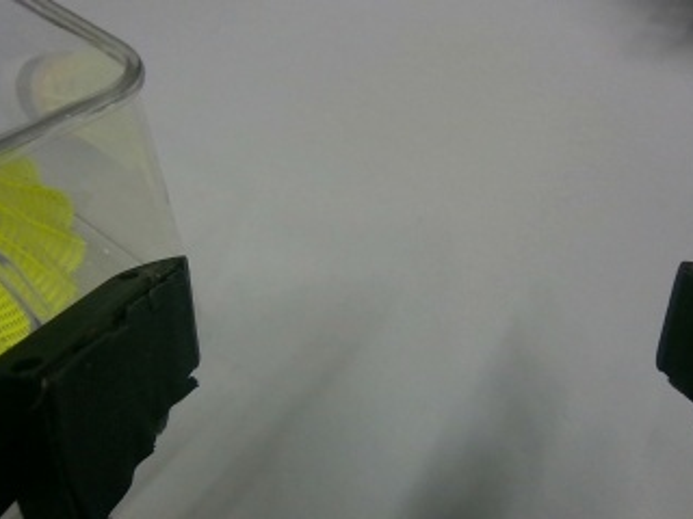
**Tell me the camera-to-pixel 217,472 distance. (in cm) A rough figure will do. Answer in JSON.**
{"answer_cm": 11}

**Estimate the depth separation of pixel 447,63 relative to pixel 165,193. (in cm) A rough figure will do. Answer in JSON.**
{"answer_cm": 8}

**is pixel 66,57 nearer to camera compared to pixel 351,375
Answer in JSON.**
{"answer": false}

